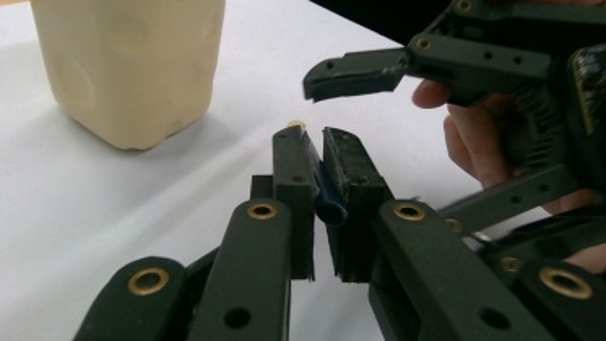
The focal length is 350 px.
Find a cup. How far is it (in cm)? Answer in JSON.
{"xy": [127, 12], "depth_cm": 15.8}
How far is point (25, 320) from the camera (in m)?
0.148
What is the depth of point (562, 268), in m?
0.060
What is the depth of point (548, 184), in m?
0.121
